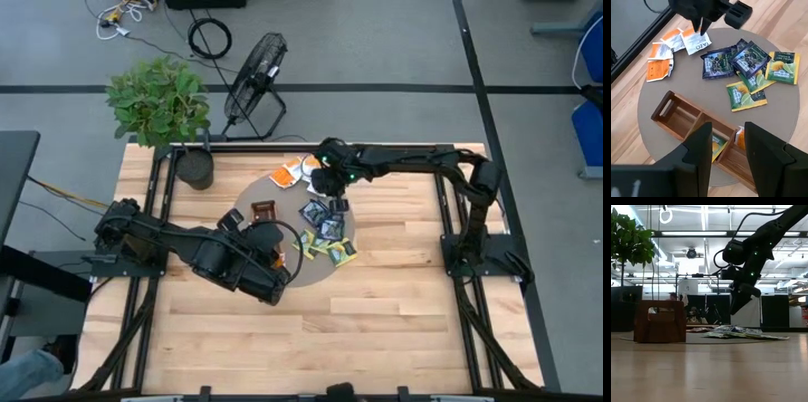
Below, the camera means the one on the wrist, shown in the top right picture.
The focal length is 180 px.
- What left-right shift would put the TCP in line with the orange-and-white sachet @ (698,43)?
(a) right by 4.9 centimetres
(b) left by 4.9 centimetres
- (b) left by 4.9 centimetres
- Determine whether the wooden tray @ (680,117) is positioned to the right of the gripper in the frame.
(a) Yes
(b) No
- (b) No
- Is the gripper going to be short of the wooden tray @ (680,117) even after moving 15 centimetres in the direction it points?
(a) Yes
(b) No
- (a) Yes
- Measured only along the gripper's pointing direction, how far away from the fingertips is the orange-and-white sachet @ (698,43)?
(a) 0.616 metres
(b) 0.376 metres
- (b) 0.376 metres
